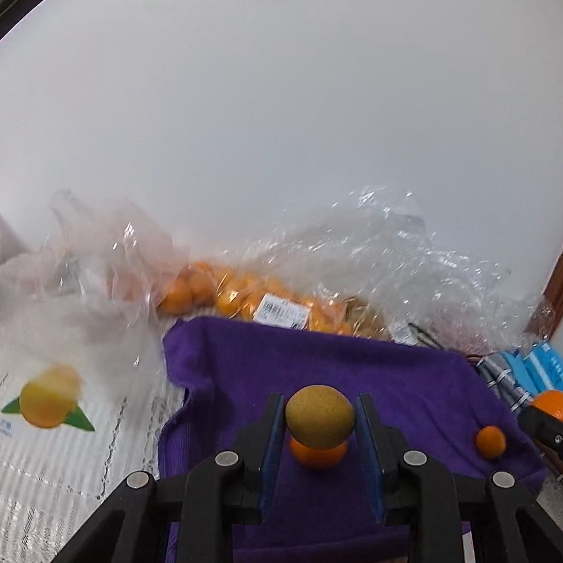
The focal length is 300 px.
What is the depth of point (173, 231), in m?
0.357
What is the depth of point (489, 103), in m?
0.335
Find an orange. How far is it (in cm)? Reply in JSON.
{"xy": [317, 459], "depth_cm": 18.9}
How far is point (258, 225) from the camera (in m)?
0.382
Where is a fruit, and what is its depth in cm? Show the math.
Pixel: (319, 417)
Opposite edges: (293, 395), (346, 439)
Span in the image = √((346 − 293)² + (439 − 395)²) = 69 px
Real span ≈ 2.7 cm
Depth = focal length × real span / span in the image = 300 × 2.7 / 69 = 11.7 cm
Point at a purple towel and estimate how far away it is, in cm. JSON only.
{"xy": [319, 527], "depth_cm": 16.1}
